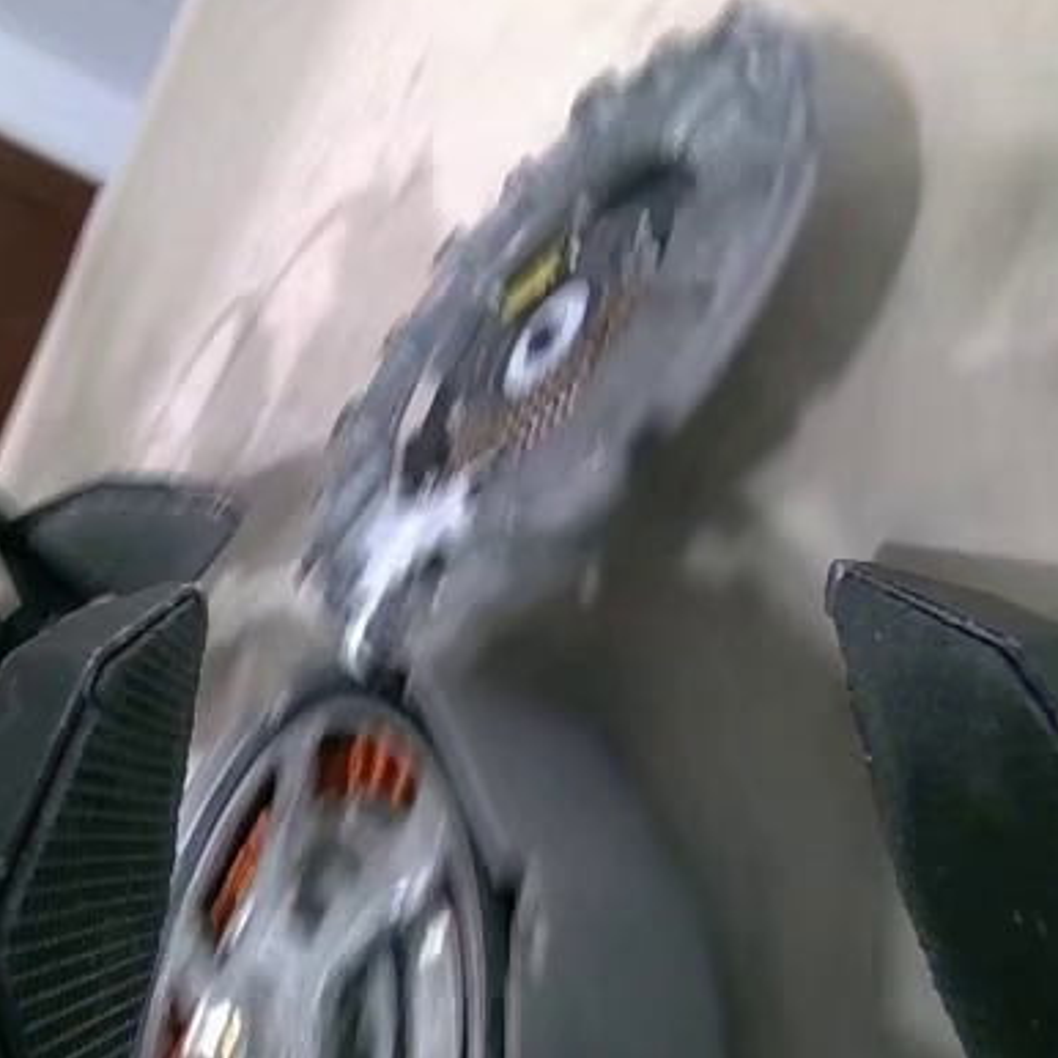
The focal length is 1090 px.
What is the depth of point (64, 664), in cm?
7.8
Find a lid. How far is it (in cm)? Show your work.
Pixel: (576, 324)
Opposite edges: (328, 603), (808, 55)
Size in pixels = √((808 - 328)² + (603 - 55)²) = 728 px
Actual size ≈ 9.2 cm
Distance = focal length × actual size / size in pixels = 1090 × 9.2 / 728 = 13.8 cm
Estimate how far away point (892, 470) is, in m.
0.110
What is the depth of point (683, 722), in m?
0.122
